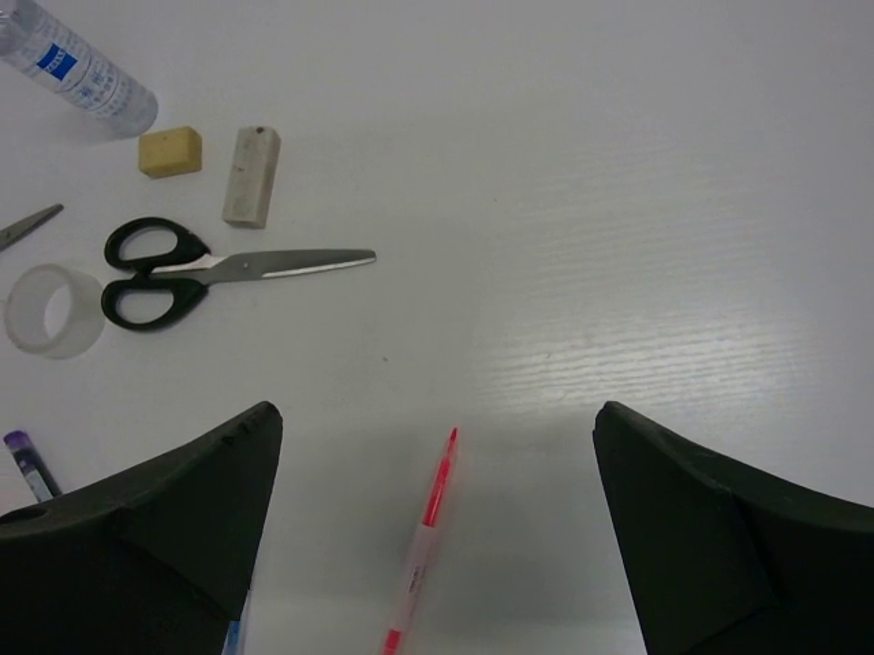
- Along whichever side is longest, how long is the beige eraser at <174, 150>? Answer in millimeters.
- Roughly 35 mm.
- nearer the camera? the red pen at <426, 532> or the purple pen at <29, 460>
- That's the red pen.
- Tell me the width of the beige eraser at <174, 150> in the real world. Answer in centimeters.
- Around 2.4 cm, I'd say.
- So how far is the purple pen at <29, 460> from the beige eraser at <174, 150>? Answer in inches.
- Looks like 7.4 in.
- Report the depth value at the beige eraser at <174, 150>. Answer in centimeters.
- 29.7 cm.
